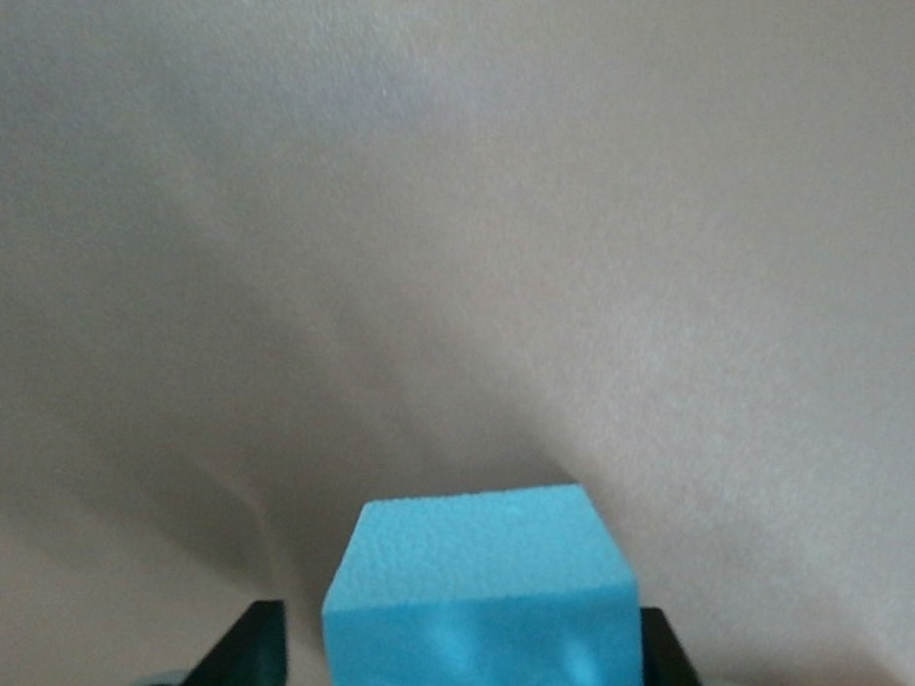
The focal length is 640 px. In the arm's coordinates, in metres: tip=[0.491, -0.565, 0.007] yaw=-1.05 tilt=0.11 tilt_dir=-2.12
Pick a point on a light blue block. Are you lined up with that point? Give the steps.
Light blue block: at (479, 658)
Spot straight below the gripper: (458, 642)
Error right in the image ≈ 0.005 m
Error up in the image ≈ 0.023 m, after correcting for the viewing angle (in raw pixels, the point is below the landing spot)
Image right, in the arm's axes = (cos(yaw), sin(yaw)) = (cos(-1.05), sin(-1.05)) = (0.498, -0.867)
Image up, in the arm's axes = (-sin(yaw), cos(yaw)) = (0.867, 0.498)
Move = error right × image right + error up × image up = 0.005 × (0.498, -0.867) + 0.023 × (0.867, 0.498) = (0.022, 0.007) m
Goal = tip + move = (0.491, -0.565) + (0.022, 0.007) = (0.513, -0.558) m
Distance to move = √(0.022² + 0.007²) = 0.023 m
Lined up (within 0.02 m)? 0.023 ≥ 0.02, so no
